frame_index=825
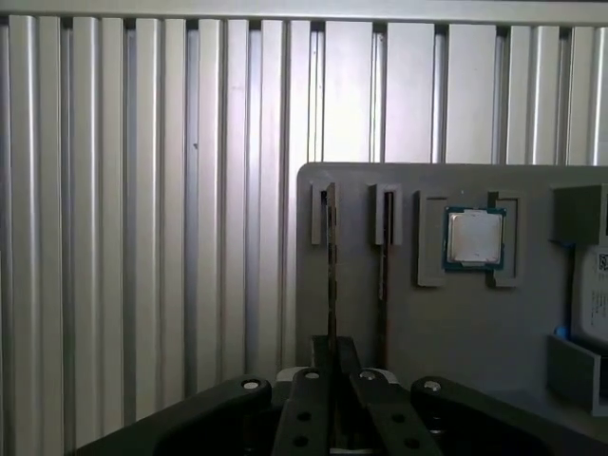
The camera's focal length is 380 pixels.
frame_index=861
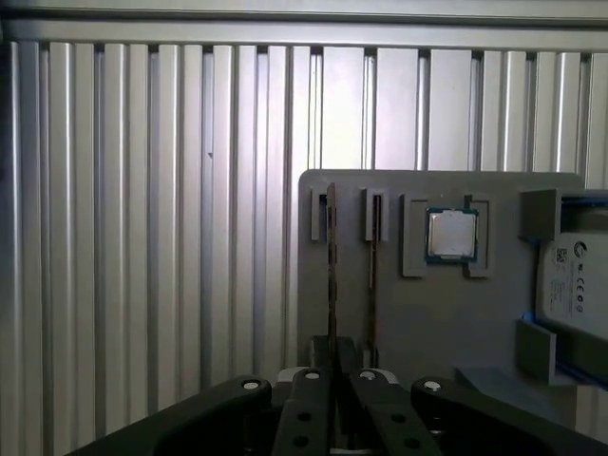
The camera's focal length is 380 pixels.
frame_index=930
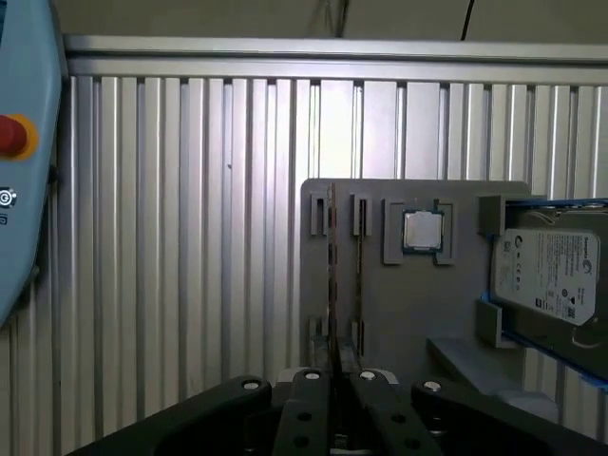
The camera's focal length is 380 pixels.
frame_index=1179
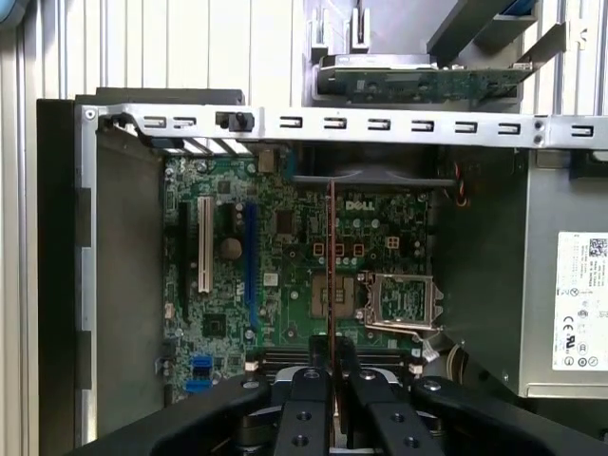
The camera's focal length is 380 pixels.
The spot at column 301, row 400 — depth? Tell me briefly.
10 cm or so.
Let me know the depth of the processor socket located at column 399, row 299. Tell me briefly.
35 cm.
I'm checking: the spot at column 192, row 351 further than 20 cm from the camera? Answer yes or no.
yes
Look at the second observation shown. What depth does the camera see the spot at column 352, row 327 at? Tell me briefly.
27 cm or so.
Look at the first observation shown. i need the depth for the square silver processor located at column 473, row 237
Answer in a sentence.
The camera is 22 cm from the square silver processor located at column 473, row 237.
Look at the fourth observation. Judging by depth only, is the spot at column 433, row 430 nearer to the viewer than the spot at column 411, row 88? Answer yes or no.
yes
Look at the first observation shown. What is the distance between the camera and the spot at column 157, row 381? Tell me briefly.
24 cm or so.
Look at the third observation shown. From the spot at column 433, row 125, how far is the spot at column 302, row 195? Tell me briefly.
approx 13 cm
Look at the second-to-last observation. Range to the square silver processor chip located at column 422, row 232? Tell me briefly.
Depth: 32 cm.
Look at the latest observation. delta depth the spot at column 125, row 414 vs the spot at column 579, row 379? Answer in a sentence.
The gap is 8 cm.
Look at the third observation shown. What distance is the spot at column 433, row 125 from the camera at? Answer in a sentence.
The depth is 34 cm.
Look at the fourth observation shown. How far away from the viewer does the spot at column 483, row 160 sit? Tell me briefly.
Approximately 26 cm.
